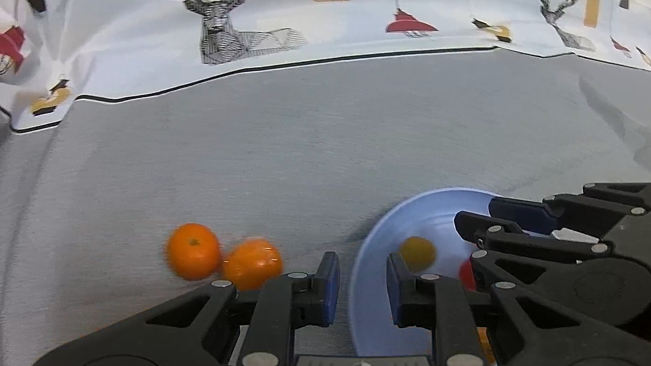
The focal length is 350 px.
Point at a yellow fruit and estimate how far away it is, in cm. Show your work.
Pixel: (417, 251)
Opposite edges: (408, 237), (428, 267)
Apparent size = √((428 − 408)² + (267 − 237)²) = 36 px
Actual size ≈ 2.7 cm
Depth = focal length × actual size / apparent size = 350 × 2.7 / 36 = 26.3 cm
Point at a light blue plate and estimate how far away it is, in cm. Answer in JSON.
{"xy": [370, 285], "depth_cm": 23.5}
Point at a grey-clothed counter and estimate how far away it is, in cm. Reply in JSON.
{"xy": [374, 154], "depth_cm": 31.8}
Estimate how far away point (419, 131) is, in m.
0.34
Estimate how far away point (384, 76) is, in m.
0.38
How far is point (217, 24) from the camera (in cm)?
38.0
